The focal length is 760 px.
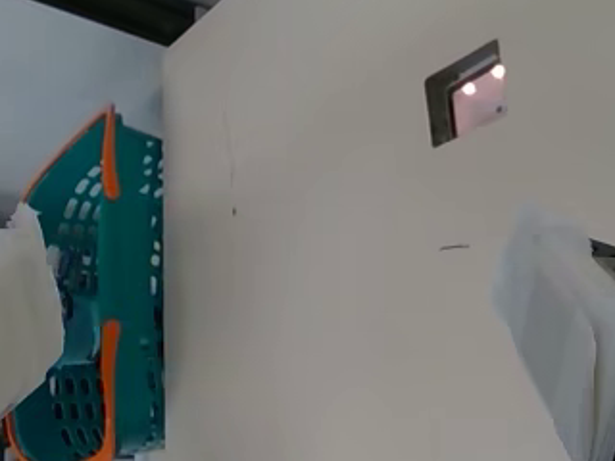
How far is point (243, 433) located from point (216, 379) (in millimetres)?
62

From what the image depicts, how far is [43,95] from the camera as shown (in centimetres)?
100.6

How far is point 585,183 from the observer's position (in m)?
0.41

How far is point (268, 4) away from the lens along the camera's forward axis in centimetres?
68.0

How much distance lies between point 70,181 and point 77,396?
0.880ft

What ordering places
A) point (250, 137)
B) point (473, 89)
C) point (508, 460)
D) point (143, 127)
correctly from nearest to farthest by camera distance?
1. point (508, 460)
2. point (473, 89)
3. point (250, 137)
4. point (143, 127)

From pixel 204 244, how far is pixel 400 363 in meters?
0.27

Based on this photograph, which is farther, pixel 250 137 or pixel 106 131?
pixel 106 131

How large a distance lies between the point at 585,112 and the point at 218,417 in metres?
0.40

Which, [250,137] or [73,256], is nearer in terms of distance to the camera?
[250,137]

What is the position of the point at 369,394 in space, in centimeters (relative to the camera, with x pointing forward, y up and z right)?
(51.6, -11.4, 4.3)

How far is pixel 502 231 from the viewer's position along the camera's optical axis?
0.45 metres

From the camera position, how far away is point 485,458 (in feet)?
1.43

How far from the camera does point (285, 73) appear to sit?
2.119 ft

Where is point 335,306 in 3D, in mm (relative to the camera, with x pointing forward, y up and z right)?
(558, -57, 21)

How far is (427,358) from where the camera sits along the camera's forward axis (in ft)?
1.58

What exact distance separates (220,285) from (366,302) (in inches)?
7.46

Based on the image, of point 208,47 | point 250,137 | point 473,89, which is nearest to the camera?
point 473,89

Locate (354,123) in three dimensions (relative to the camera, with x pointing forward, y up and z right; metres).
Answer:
(0.569, 0.079, 0.035)

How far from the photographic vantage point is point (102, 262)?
0.73 metres

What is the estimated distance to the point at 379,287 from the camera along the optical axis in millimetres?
524

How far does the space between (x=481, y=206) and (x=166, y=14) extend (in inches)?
18.47

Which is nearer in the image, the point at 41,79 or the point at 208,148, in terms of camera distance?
the point at 208,148
